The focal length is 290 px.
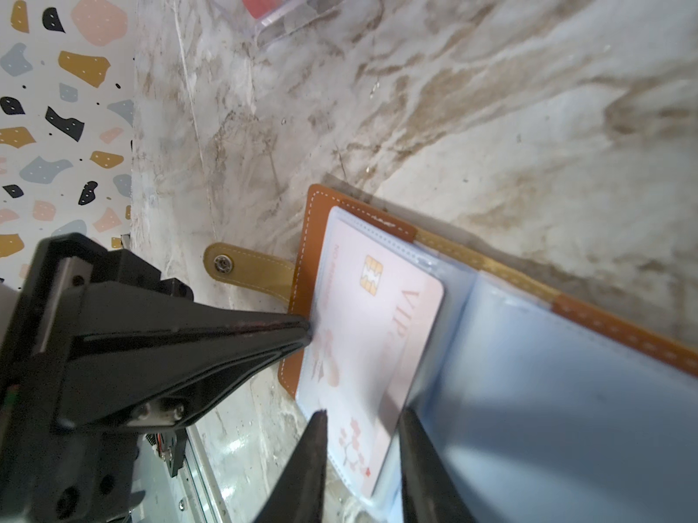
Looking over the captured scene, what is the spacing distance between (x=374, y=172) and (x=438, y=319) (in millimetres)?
58

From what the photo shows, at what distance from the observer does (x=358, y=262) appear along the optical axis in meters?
0.106

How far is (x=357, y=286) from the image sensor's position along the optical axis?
0.107m

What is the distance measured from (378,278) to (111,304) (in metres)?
0.099

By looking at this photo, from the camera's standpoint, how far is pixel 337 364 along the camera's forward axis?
0.118 metres

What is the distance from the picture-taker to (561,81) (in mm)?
67

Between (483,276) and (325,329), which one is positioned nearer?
(483,276)

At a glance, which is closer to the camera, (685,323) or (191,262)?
(685,323)

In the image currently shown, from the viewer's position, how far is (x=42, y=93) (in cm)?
43.0

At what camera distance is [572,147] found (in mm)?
67

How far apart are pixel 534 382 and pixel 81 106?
0.638 meters

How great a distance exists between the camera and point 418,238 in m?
0.096

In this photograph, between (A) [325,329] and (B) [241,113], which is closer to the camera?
(A) [325,329]

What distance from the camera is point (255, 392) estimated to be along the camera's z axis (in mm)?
196

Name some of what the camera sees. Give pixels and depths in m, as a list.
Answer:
- pale pink VIP credit card (373,334): 0.101 m

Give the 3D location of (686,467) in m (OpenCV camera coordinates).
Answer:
(0.063, 0.036, 0.052)

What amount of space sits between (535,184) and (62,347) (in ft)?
0.514

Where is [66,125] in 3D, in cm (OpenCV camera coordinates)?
(-42.0, -19.1, 45.7)
